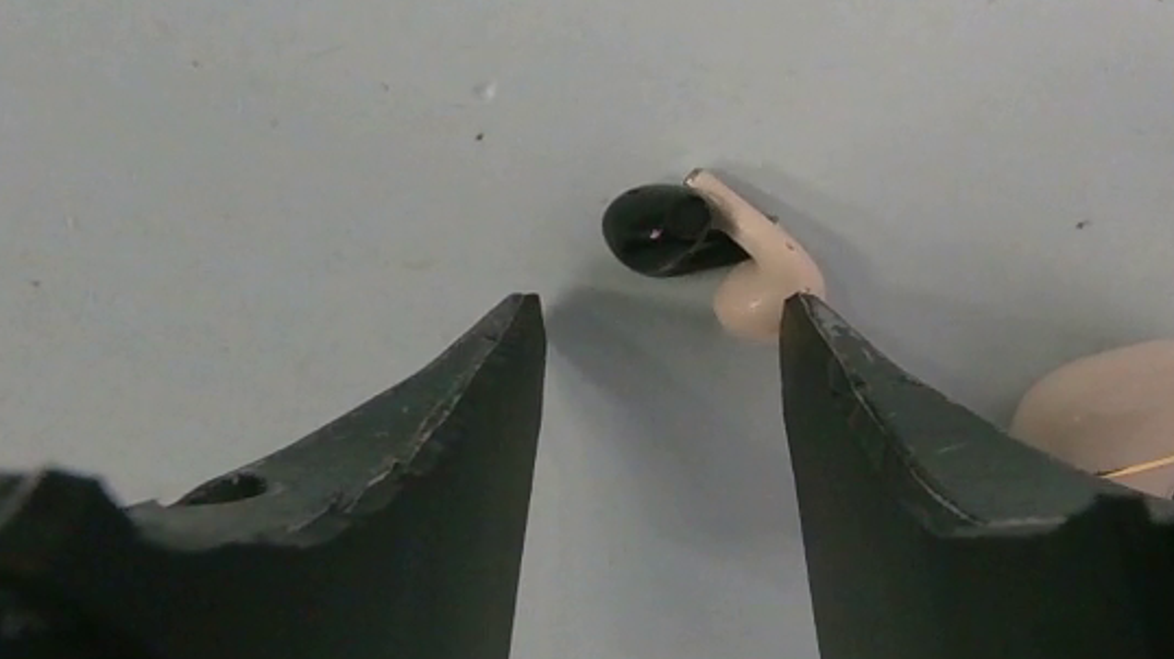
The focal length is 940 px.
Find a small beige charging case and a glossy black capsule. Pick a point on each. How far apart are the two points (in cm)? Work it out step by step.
Small beige charging case: pixel (1161, 411), depth ~ 16.5 cm
Glossy black capsule: pixel (666, 241), depth ~ 15.1 cm
Gap across the image ~ 9.3 cm
Depth gap = 16.5 - 15.1 = 1.4 cm
Straight-line distance = sqrt(gap across the image**2 + depth gap**2) = sqrt(9.3**2 + 1.4**2) = 9.4 cm
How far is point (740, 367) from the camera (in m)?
0.17
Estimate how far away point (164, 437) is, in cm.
14.3
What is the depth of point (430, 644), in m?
0.08
